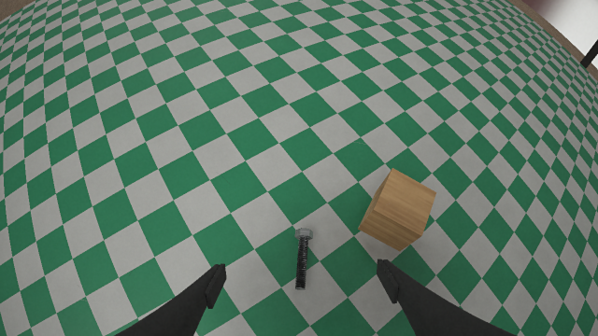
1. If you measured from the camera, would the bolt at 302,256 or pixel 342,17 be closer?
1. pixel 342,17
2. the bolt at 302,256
2.
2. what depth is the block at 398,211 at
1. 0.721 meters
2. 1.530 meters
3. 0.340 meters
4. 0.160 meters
4.
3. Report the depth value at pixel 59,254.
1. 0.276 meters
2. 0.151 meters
2.
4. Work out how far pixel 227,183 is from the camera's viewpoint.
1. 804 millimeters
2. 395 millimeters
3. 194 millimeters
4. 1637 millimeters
3.
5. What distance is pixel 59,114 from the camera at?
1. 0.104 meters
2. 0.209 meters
2.
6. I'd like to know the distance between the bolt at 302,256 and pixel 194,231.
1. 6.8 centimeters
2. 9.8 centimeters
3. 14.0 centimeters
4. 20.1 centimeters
1.
